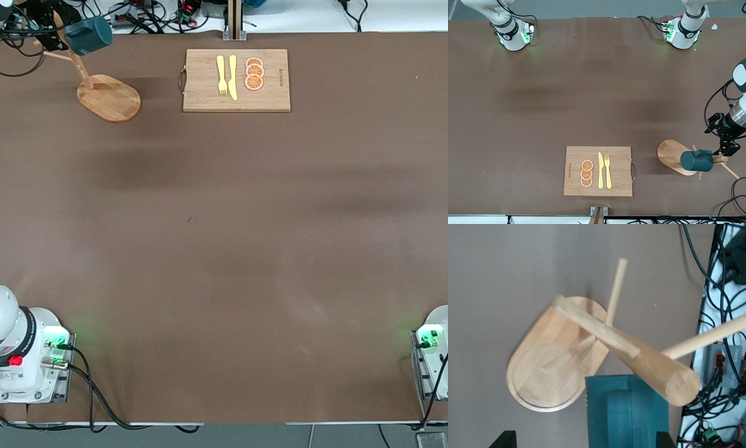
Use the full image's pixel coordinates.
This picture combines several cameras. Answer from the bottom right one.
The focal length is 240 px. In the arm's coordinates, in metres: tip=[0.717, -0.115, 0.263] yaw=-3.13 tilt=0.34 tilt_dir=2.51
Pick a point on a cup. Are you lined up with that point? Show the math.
Cup: at (626, 433)
Spot straight below the gripper: (552, 351)
Gap right in the image ≈ 0.031 m
Gap up in the image ≈ 0.000 m
Image right, in the arm's axes = (cos(yaw), sin(yaw)) = (cos(-3.13), sin(-3.13)) = (-1.000, -0.012)
Image up, in the arm's axes = (-sin(yaw), cos(yaw)) = (0.012, -1.000)
Move = gap right × image right + gap up × image up = 0.031 × (-1.000, -0.012) + 0.000 × (0.012, -1.000) = (-0.031, 0.000) m
New position = tip + move = (0.717, -0.115) + (-0.031, 0.000) = (0.686, -0.115) m
Length of the move = √((-0.031)² + 0.000²) = 0.031 m
Lined up (within 0.02 m)? 0.031 ≥ 0.02, so no
